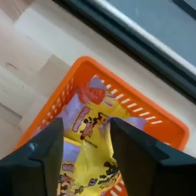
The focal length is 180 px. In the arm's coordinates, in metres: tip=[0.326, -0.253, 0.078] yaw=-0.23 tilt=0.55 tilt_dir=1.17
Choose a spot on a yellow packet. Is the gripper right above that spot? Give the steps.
Yellow packet: at (89, 135)
Spot straight below the gripper: (82, 127)
Gap right in the picture ≈ 0.005 m
Gap up in the picture ≈ -0.006 m
Picture right, in the arm's axes = (cos(yaw), sin(yaw)) = (cos(-0.23), sin(-0.23)) = (0.974, -0.228)
Picture up, in the arm's axes = (-sin(yaw), cos(yaw)) = (0.228, 0.974)
Move = gap right × picture right + gap up × picture up = 0.005 × (0.974, -0.228) + (-0.006) × (0.228, 0.974) = (0.004, -0.007) m
New position = tip + move = (0.326, -0.253) + (0.004, -0.007) = (0.330, -0.260) m
Distance to move = √(0.004² + (-0.007)²) = 0.008 m
Lined up (within 0.02 m)? 0.008 < 0.02, so yes
